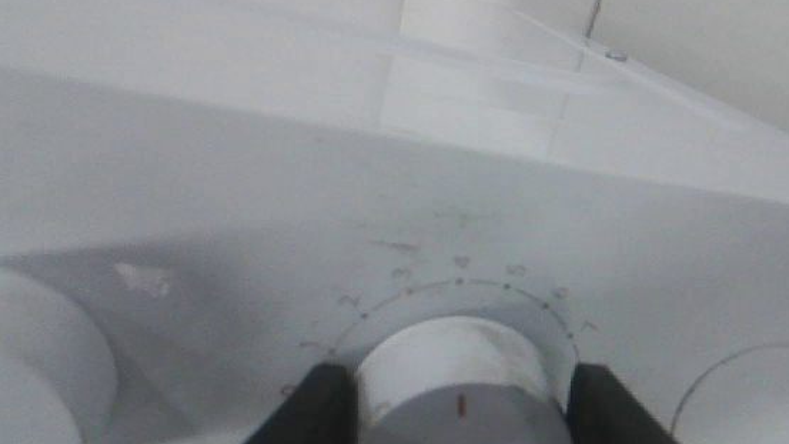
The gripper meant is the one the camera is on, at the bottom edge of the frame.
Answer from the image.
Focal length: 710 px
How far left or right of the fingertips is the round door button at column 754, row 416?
5.6 centimeters to the right
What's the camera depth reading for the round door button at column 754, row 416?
13.4 centimeters
